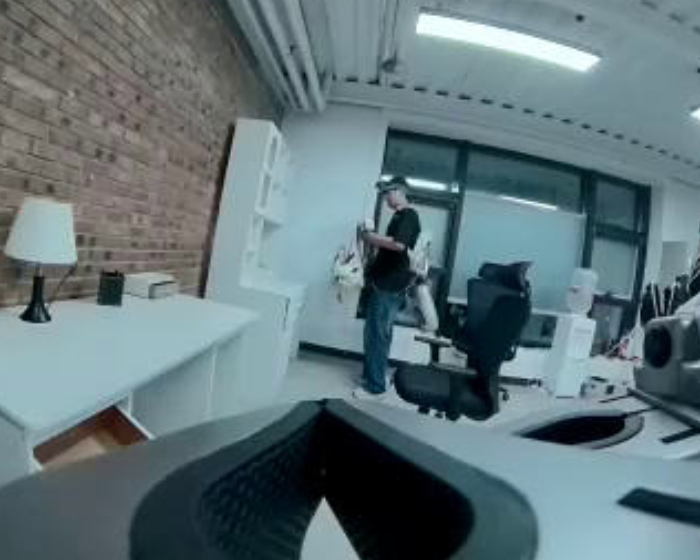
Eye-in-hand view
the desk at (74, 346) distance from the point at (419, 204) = 3.34 m.
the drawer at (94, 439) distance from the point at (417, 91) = 3.60 m.
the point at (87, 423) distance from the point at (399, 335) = 2.94 m.
